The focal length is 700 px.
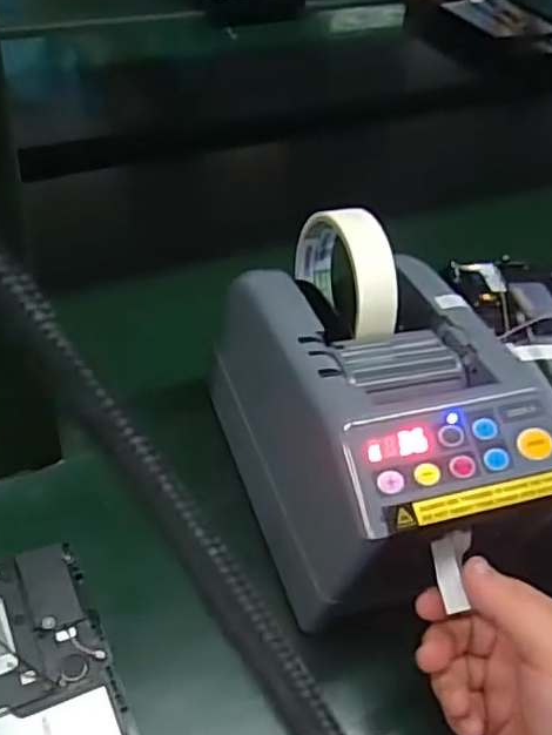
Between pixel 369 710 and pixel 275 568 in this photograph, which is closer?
pixel 369 710

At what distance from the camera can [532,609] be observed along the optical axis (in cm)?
28.6

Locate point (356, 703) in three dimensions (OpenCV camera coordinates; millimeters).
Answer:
(41, 170, 344)

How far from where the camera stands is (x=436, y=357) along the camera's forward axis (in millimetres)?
344

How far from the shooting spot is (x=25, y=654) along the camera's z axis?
0.845 ft

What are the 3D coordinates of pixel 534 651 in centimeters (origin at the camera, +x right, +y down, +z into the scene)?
(10.5, 11.5, 28.0)

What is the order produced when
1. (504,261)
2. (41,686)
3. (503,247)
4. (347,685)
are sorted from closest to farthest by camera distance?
(41,686) → (347,685) → (504,261) → (503,247)

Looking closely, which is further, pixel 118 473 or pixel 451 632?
pixel 118 473

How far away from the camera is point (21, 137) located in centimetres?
138.7

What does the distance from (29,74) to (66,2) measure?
27.1 cm

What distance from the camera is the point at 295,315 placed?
1.124 ft

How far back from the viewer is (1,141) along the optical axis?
276mm

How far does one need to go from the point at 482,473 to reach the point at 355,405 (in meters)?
0.060

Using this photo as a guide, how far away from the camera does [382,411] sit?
300 millimetres

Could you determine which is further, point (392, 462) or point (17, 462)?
point (17, 462)

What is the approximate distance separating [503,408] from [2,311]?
0.838 ft

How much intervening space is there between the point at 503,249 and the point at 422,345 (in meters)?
1.010

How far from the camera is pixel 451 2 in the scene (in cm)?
110.5

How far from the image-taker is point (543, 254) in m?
1.201

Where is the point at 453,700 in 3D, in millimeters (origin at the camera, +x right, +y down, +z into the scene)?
(78, 147, 302)

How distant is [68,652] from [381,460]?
0.145 meters

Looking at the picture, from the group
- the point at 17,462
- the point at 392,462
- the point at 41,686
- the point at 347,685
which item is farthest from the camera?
the point at 17,462

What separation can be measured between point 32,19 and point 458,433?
108.0 centimetres
